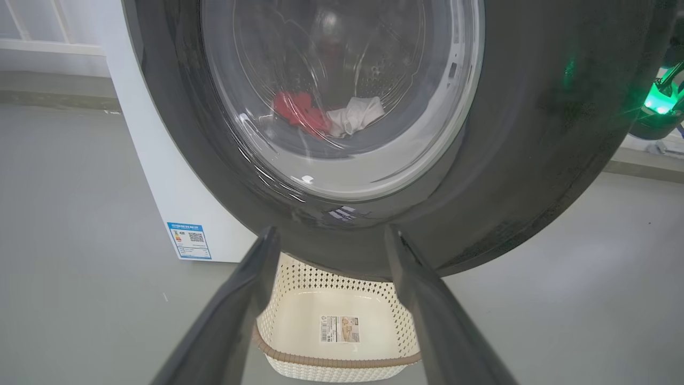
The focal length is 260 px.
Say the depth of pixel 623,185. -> 1105 mm
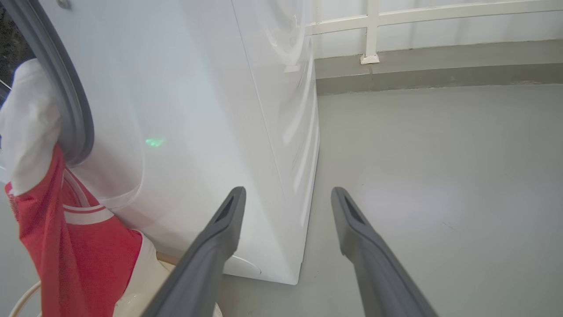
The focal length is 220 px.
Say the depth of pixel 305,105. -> 406 mm
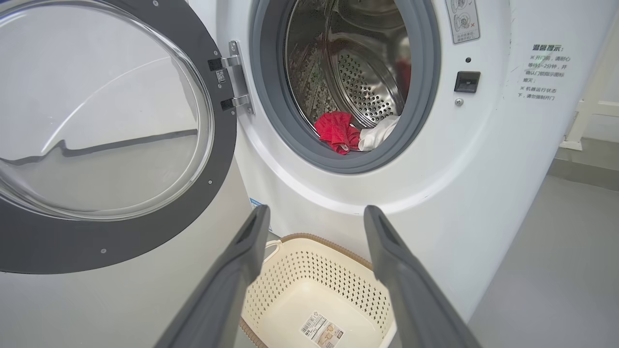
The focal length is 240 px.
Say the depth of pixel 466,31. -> 236 mm
